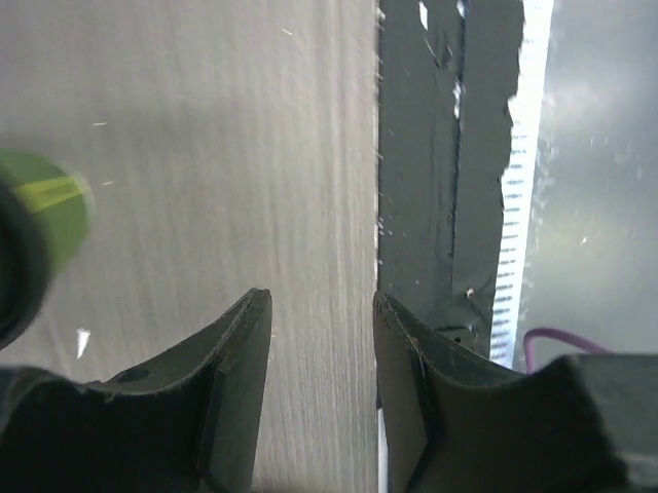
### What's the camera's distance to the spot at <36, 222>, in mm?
146

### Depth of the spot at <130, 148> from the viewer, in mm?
242

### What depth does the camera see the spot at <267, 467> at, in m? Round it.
0.33

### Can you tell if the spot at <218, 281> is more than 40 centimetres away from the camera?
No.

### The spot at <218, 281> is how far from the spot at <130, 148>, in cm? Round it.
10

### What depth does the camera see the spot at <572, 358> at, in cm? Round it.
4

